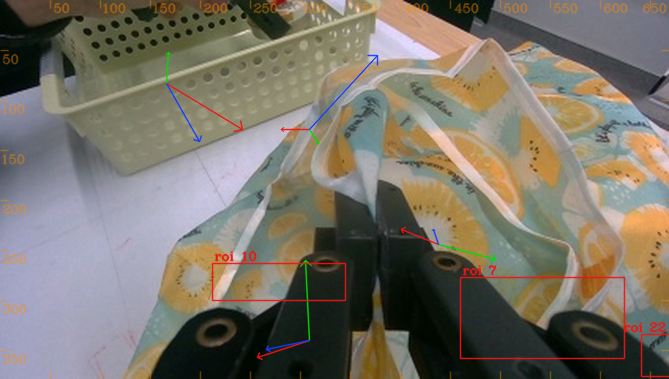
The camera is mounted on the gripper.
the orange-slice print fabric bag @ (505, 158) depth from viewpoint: 7.6 in
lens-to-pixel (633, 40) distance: 49.0 in
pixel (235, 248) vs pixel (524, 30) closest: pixel (235, 248)
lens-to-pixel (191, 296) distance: 8.1 in
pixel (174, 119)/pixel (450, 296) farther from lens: pixel (174, 119)
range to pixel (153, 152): 12.2 in
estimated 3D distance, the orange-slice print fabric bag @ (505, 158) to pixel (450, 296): 6.2 in
